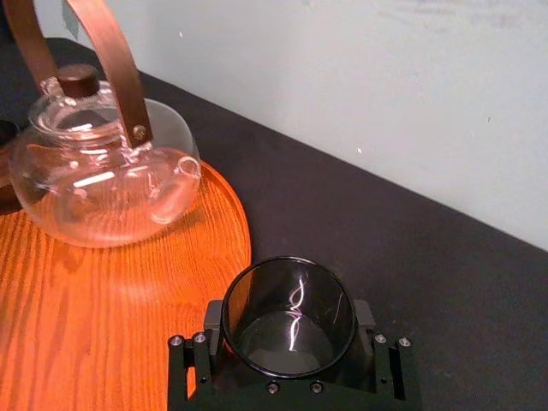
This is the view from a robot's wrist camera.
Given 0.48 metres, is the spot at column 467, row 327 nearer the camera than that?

Yes

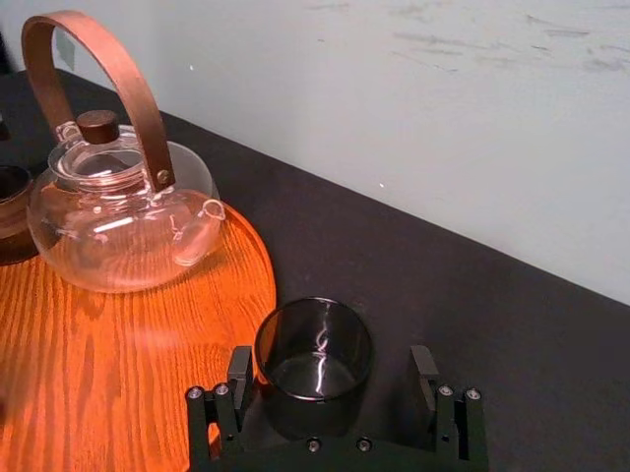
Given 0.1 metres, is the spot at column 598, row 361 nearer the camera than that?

No

